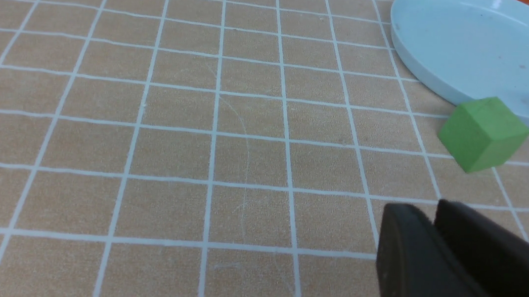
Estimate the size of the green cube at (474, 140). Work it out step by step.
Actual span ≈ 4.7 cm
Opposite edges: (456, 159), (508, 107)
Span in the image = √((508 - 456)² + (159 - 107)²) = 74 px
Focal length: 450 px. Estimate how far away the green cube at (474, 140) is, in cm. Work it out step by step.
Depth = focal length × actual span / span in the image = 450 × 4.7 / 74 = 28.6 cm
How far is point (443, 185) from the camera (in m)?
0.29
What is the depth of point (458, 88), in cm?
33.0
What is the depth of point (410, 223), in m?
0.10
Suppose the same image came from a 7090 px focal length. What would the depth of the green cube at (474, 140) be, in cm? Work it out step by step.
Depth = focal length × actual span / span in the image = 7090 × 4.7 / 74 = 450.3 cm
